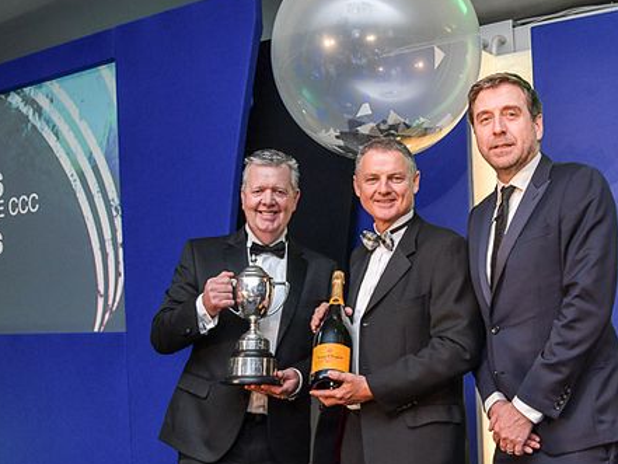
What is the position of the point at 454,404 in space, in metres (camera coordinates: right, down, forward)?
(0.39, 0.46, 2.65)

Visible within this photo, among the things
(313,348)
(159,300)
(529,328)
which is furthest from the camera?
(159,300)

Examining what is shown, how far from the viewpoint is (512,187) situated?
2552 millimetres

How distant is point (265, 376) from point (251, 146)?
1855 mm

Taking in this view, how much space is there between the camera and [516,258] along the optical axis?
8.02 ft

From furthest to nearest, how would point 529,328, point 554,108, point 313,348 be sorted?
point 554,108 > point 313,348 > point 529,328

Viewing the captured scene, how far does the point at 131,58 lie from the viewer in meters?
4.84

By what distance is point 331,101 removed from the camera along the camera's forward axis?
119 inches

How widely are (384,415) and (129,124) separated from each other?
262 centimetres

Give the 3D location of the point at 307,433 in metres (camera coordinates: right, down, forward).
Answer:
(0.00, 0.62, 3.08)

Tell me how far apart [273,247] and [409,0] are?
0.85m

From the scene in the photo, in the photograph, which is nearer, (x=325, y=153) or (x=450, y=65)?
(x=450, y=65)

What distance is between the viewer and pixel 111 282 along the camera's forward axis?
197 inches

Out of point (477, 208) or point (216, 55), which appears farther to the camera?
point (216, 55)

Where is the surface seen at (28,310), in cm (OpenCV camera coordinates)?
(-153, 43, 558)

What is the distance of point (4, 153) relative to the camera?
5815 millimetres

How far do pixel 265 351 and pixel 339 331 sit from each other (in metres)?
0.23

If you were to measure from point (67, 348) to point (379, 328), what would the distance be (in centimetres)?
293

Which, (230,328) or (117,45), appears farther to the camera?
(117,45)

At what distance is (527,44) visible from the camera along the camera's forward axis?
15.1 ft

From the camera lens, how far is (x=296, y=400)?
9.98ft

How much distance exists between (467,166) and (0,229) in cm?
301

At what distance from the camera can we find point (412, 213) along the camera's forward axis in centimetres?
280
